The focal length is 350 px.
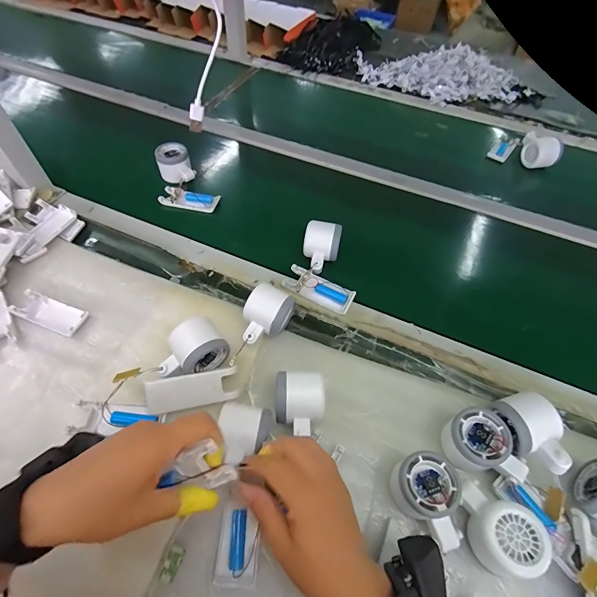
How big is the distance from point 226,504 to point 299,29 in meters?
1.21

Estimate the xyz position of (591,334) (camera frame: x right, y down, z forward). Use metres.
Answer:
(0.508, 0.063, 0.601)

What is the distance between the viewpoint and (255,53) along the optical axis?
39.51 inches

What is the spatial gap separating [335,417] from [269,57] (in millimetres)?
1024

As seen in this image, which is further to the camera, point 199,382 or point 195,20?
point 195,20

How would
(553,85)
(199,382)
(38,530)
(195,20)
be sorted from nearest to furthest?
(38,530), (199,382), (553,85), (195,20)

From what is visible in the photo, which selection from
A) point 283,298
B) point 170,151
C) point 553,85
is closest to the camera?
point 283,298

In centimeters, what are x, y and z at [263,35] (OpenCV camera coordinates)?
(-10.2, -76.3, 100.5)

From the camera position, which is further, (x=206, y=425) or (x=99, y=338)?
(x=99, y=338)

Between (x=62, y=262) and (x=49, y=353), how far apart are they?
0.16 metres

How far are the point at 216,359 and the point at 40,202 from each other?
43.6cm

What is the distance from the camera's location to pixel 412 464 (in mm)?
348

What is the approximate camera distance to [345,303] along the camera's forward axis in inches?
19.67

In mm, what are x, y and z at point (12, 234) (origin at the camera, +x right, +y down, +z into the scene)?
(-433, -96, 525)

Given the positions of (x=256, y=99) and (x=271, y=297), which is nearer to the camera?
(x=271, y=297)

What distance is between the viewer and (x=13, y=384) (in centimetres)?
42.2

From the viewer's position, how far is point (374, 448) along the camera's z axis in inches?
15.47

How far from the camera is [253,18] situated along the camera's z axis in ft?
3.30

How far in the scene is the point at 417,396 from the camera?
0.42 metres

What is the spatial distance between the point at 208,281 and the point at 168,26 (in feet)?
3.36

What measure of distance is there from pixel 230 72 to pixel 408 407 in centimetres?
106.5

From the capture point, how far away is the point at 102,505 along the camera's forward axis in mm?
231

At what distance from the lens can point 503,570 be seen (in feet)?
1.00
